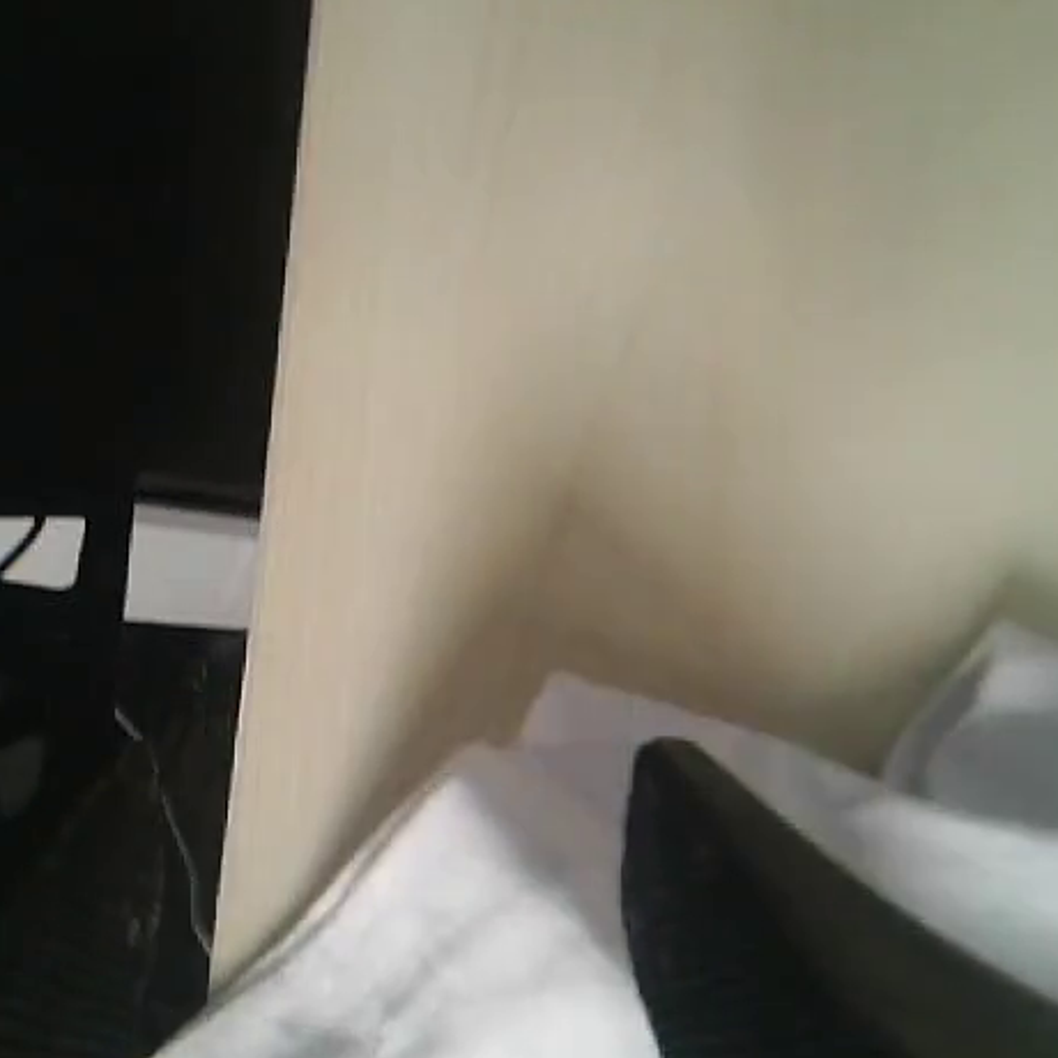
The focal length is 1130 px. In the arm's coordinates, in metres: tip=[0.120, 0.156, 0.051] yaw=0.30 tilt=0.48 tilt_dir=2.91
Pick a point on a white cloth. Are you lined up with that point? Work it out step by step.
White cloth: at (454, 971)
Going straight down, the gripper lands at: (546, 694)
Offset right in the picture ≈ -0.012 m
Offset up in the picture ≈ -0.046 m
Picture right, in the arm's axes = (cos(yaw), sin(yaw)) = (cos(0.30), sin(0.30)) = (0.955, 0.296)
Picture up, in the arm's axes = (-sin(yaw), cos(yaw)) = (-0.296, 0.955)
Move = offset right · picture right + offset up · picture up = -0.012 · (0.955, 0.296) + (-0.046) · (-0.296, 0.955) = (0.002, -0.047) m
Target = tip + move = (0.120, 0.156) + (0.002, -0.047) = (0.122, 0.109) m
Distance to move = √(0.002² + (-0.047)²) = 0.047 m
Lined up (within 0.02 m)? 0.047 ≥ 0.02, so no
